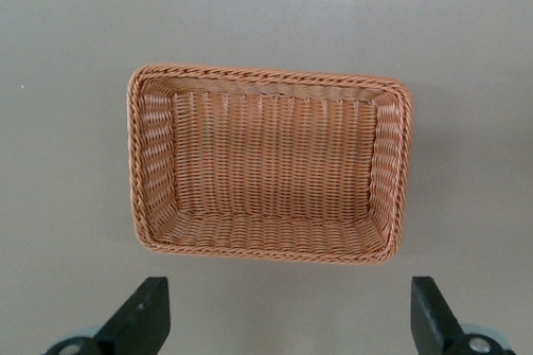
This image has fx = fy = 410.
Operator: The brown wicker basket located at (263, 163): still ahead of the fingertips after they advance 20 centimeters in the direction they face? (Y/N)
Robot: Y
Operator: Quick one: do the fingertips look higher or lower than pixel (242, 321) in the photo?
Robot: higher
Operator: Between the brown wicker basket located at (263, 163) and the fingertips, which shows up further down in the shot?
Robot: the fingertips
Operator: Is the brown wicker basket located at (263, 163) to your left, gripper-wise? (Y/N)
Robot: Y
